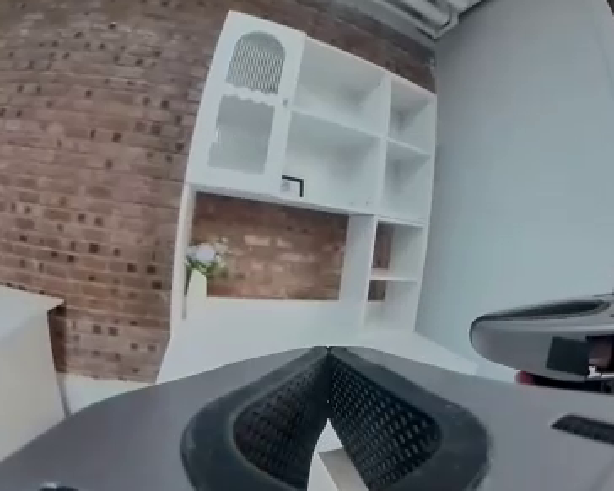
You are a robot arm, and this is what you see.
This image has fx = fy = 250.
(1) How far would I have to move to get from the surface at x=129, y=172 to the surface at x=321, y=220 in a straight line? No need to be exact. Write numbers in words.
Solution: eight hundred fifty-nine millimetres
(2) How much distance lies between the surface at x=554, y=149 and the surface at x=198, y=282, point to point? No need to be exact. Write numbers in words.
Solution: one thousand five hundred nine millimetres
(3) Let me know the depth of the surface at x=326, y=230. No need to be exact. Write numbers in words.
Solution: one thousand two hundred thirteen millimetres
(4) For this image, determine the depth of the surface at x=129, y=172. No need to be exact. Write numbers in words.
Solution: eight hundred ninety-six millimetres
